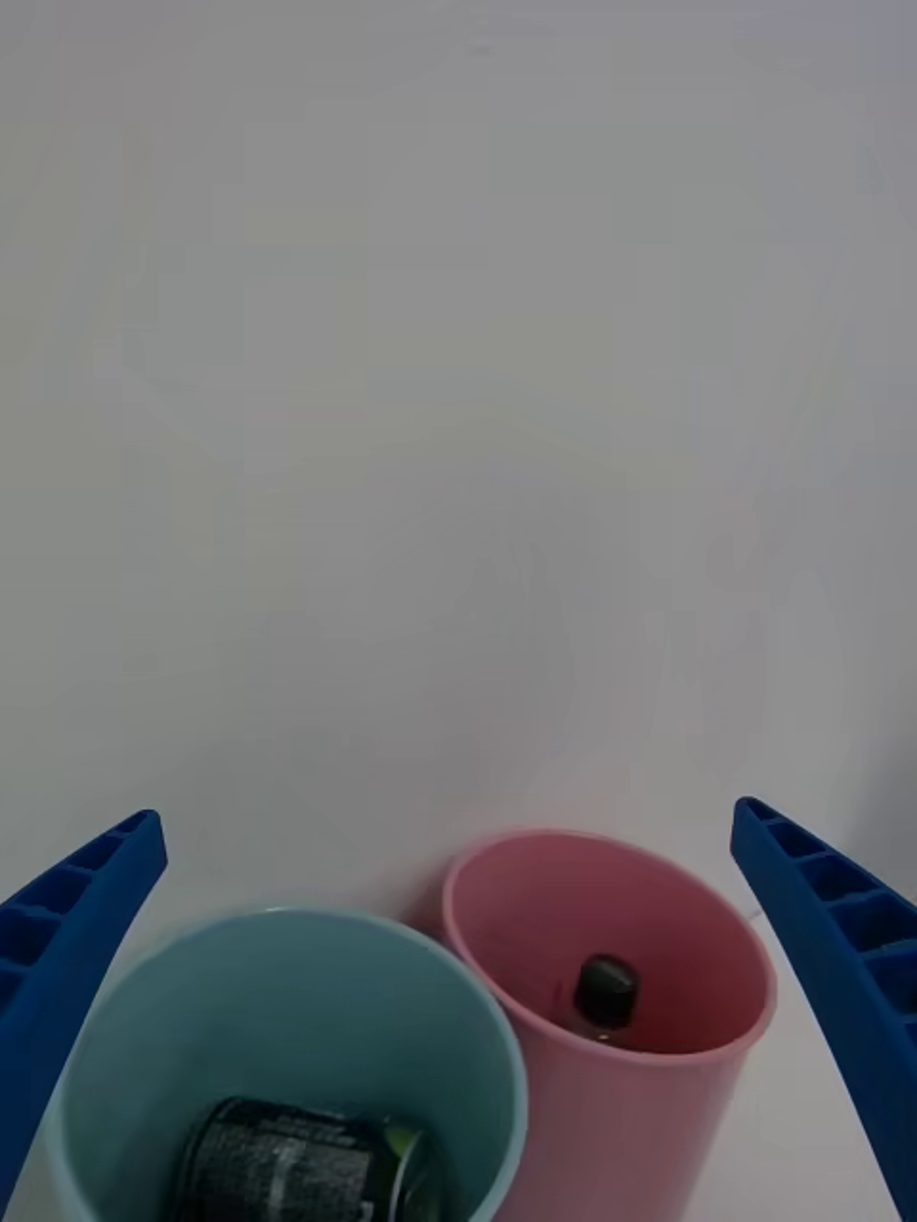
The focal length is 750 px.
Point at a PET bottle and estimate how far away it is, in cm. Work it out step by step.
Pixel: (608, 995)
Opposite edges: (574, 990), (635, 1005)
Size in pixels = sqrt((635 - 574)^2 + (1005 - 990)^2) = 63 px
Physical size ≈ 3.5 cm
Depth = focal length * physical size / size in pixels = 750 * 3.5 / 63 = 41.7 cm
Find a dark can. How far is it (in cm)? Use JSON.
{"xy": [297, 1158], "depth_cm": 28.4}
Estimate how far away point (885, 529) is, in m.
0.65
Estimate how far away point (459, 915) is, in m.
0.40
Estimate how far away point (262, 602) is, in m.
0.30
